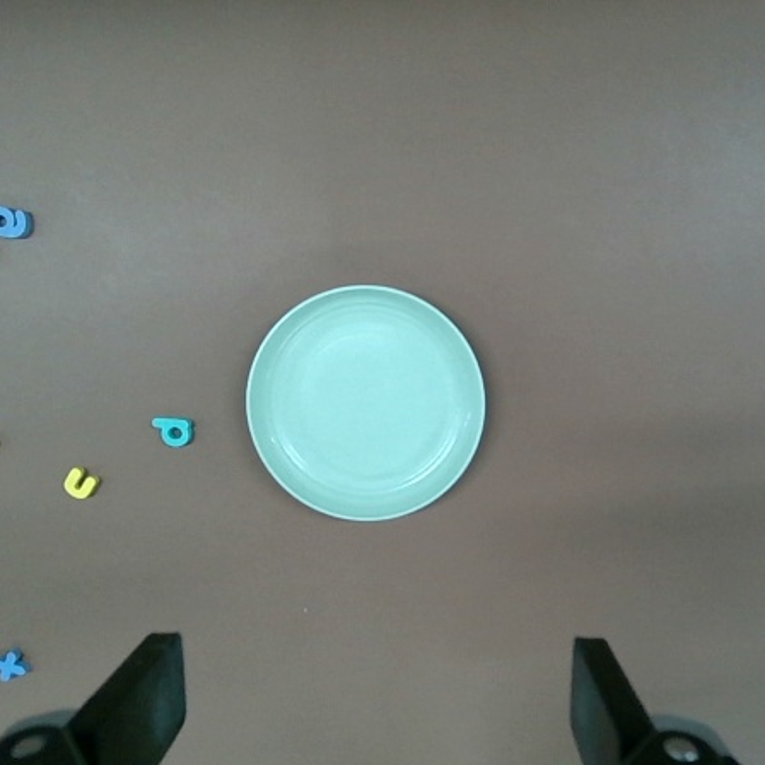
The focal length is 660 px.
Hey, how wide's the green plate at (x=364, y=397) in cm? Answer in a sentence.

The green plate at (x=364, y=397) is roughly 19.9 cm across.

